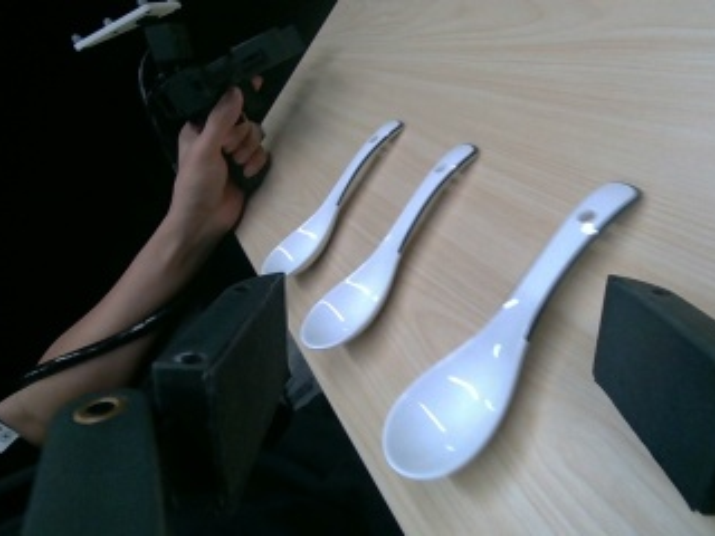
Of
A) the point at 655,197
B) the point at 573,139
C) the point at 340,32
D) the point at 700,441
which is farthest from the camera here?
the point at 340,32

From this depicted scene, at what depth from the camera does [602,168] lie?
187 millimetres

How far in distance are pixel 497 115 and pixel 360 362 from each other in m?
0.15

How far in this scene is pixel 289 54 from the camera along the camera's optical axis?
1.272ft

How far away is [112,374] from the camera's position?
0.46 meters

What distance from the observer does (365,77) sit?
1.311ft

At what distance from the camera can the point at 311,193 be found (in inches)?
15.09

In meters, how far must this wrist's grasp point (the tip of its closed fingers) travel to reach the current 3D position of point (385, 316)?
0.14

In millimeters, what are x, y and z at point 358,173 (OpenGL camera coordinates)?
(1, 62, -318)

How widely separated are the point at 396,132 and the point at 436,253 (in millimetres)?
111

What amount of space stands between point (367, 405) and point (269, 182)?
28.9cm

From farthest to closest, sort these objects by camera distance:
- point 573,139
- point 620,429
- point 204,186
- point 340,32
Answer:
point 340,32 → point 204,186 → point 573,139 → point 620,429

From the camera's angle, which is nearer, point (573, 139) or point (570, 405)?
point (570, 405)

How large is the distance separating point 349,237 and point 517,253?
132 millimetres

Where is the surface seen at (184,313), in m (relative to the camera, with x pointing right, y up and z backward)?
(-0.161, -0.043, -0.468)

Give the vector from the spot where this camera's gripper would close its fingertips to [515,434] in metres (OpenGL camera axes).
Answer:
(0.039, -0.053, -0.058)

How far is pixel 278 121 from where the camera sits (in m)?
0.53

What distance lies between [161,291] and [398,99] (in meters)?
0.28

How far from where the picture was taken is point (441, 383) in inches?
7.48

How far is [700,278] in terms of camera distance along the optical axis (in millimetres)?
143

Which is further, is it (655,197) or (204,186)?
(204,186)

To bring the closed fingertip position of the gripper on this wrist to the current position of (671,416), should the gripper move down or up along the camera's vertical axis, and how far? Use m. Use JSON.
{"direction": "down", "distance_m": 0.018}

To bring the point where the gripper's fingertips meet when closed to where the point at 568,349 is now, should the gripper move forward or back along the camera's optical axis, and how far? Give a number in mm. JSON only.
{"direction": "forward", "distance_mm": 56}

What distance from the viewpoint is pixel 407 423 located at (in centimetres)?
19.1

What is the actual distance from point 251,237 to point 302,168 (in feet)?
0.26

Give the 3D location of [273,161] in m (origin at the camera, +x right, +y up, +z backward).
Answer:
(-0.081, 0.104, -0.484)

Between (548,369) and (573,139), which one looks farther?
(573,139)
